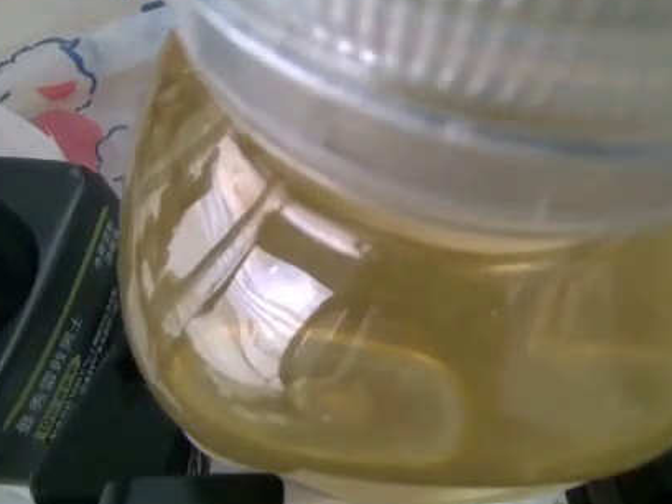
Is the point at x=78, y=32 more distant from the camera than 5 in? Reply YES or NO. YES.
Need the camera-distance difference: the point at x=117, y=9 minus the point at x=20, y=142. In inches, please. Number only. 1.4
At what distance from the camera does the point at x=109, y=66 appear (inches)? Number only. 9.1
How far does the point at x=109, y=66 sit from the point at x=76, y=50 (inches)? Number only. 0.6
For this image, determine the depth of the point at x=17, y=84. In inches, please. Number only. 8.8
